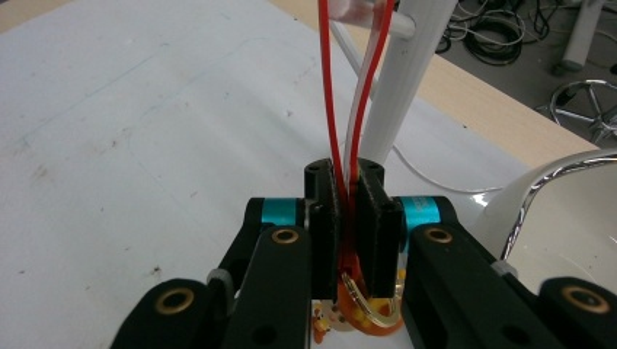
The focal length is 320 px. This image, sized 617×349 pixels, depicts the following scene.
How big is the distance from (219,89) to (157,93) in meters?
0.054

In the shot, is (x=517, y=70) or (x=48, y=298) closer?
(x=48, y=298)

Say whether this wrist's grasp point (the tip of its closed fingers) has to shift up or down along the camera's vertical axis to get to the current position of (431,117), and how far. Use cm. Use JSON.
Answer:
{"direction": "up", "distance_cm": 5.4}

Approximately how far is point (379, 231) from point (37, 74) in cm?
35.4

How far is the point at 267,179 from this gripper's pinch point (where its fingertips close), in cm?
13.2

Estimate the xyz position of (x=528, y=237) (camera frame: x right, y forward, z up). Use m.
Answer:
(0.130, 0.185, -0.038)

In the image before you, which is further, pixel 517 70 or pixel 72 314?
pixel 517 70

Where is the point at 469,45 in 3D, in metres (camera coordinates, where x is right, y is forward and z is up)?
(0.624, 1.218, 0.497)

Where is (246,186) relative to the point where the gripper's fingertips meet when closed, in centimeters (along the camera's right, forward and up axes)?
(-5.4, 12.3, -0.3)

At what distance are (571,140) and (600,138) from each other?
3.052 ft

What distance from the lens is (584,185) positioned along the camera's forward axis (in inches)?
5.66

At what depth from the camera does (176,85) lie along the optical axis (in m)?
0.282

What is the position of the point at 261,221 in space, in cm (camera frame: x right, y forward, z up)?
(-1.2, 8.3, -1.3)

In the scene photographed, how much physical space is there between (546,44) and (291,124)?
1.436 meters

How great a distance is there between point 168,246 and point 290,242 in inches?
6.92

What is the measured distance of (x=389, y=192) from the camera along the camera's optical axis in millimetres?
227

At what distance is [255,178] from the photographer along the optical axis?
23.8 centimetres

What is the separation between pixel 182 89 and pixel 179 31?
0.079 meters

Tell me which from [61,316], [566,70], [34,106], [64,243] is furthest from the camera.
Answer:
[566,70]

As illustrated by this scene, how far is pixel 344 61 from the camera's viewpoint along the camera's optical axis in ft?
0.959

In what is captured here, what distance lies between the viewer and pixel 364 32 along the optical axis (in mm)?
307

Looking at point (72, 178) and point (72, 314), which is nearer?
point (72, 314)

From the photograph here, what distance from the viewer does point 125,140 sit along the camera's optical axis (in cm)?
25.4

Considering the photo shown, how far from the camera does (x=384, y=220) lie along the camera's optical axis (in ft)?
0.256

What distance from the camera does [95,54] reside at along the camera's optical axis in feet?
0.983

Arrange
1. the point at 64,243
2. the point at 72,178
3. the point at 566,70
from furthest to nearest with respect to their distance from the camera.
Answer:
the point at 566,70, the point at 72,178, the point at 64,243

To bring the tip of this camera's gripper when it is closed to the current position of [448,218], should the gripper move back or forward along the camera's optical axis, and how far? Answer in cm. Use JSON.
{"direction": "back", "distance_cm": 3.2}
